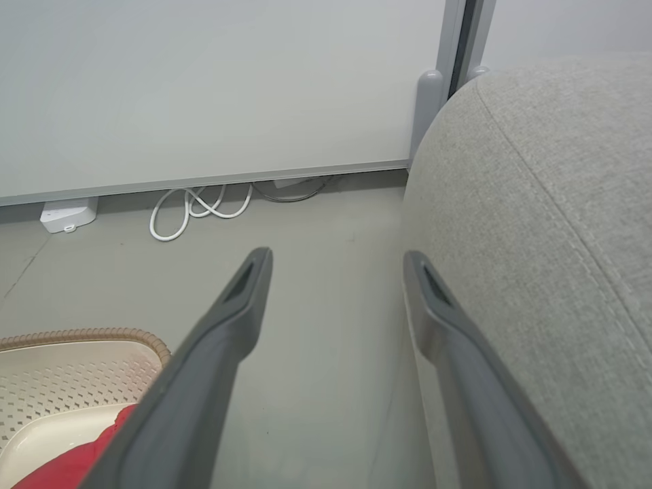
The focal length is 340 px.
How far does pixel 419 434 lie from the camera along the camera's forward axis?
15.08 inches

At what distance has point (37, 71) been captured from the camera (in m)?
0.47

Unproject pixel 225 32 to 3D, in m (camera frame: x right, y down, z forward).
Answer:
(-0.137, -0.288, 0.448)

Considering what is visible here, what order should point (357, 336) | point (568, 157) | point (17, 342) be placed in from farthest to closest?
point (357, 336), point (17, 342), point (568, 157)

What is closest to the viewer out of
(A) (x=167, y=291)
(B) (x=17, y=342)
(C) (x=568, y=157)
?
(C) (x=568, y=157)

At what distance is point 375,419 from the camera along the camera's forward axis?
1.306ft

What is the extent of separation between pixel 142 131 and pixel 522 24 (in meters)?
0.61

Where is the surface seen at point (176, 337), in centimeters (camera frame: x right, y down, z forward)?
(-21.7, 13.5, 49.0)

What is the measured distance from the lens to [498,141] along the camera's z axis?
0.668 feet

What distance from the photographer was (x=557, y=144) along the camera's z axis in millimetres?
174

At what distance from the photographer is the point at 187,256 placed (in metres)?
0.60

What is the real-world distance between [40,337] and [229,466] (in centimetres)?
23.9

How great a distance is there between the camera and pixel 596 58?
0.772ft

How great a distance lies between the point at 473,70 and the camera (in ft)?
1.64

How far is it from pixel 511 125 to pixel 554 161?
0.157 feet

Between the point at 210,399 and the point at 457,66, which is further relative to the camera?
the point at 457,66

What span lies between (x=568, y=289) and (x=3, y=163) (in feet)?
2.64

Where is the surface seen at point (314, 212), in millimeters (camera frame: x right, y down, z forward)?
(-23, -62, 655)

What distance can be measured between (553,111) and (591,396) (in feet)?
0.54

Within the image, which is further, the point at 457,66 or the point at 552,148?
the point at 457,66

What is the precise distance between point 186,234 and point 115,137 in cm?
19.7

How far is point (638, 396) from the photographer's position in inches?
3.92

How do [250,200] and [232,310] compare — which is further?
[250,200]
